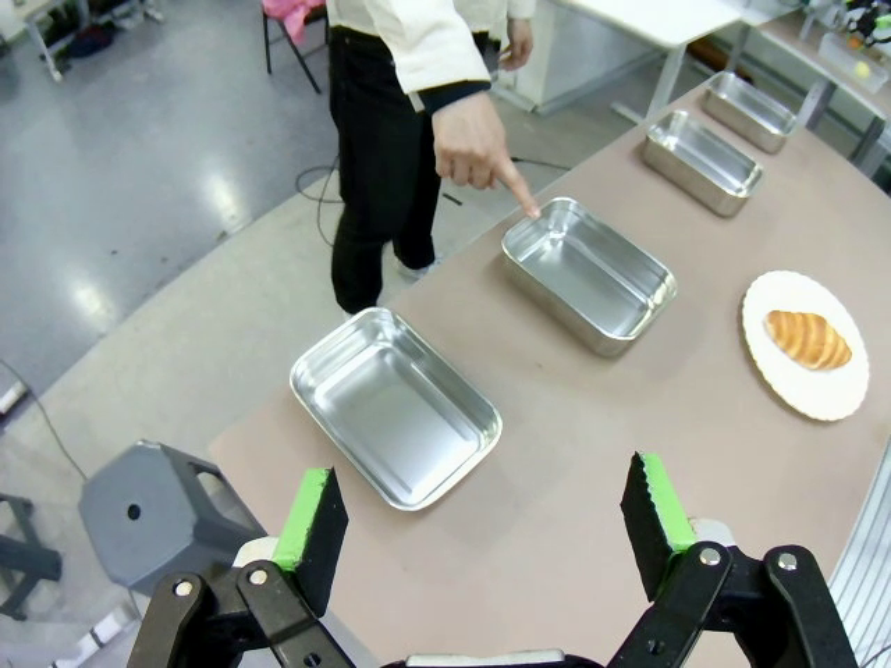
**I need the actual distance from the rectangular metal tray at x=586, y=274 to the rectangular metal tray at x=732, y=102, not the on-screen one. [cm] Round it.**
52

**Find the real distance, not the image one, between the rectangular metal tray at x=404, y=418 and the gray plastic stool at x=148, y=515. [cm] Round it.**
71

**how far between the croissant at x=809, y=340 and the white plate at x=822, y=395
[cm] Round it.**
7

